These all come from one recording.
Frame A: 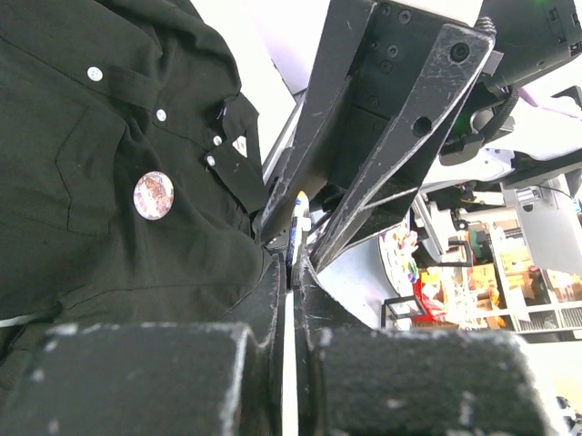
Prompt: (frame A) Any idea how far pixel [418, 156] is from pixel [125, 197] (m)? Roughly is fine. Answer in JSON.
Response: {"answer_m": 0.24}

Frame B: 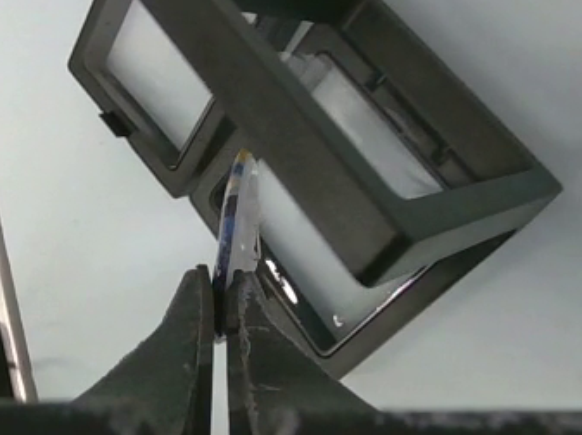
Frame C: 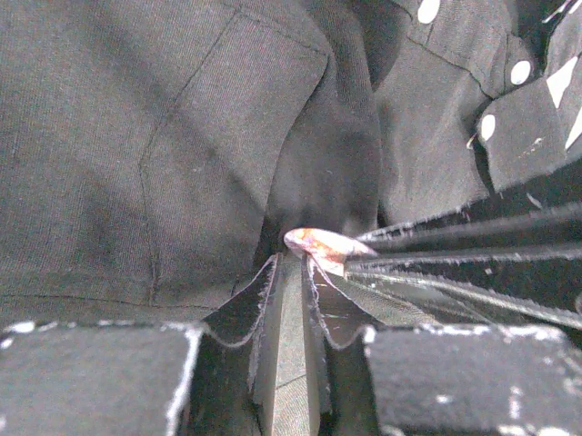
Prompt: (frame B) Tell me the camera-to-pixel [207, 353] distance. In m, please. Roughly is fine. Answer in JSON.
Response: {"answer_m": 0.10}

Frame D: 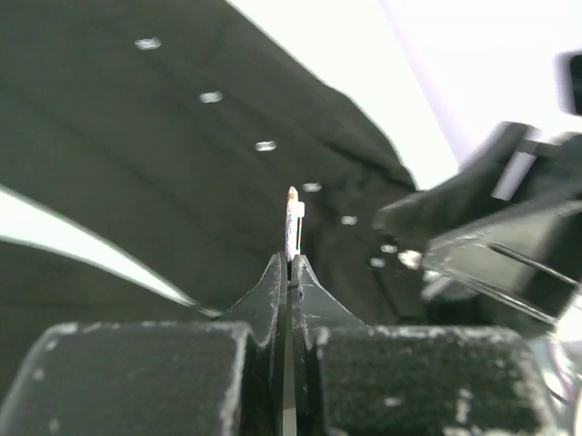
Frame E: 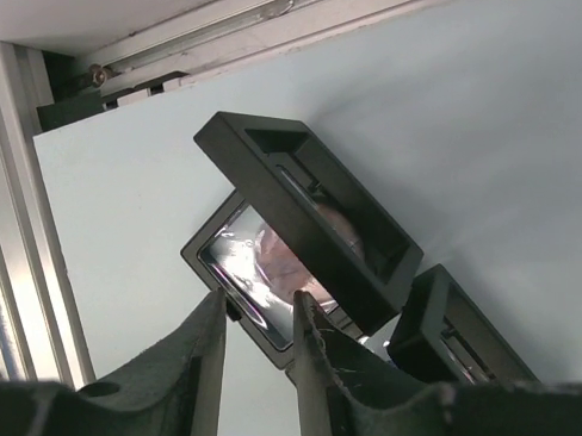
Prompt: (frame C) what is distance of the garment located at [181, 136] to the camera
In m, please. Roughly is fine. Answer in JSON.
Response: {"answer_m": 0.11}

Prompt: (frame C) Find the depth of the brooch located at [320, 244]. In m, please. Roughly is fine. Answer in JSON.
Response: {"answer_m": 0.13}

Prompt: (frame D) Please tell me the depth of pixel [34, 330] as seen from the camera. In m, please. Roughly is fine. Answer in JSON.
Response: {"answer_m": 0.27}

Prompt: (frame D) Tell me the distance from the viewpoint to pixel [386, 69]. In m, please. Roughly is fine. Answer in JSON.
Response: {"answer_m": 0.66}

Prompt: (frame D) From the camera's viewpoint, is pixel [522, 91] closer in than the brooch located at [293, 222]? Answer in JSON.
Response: {"answer": false}

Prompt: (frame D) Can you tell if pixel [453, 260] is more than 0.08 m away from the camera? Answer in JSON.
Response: {"answer": true}

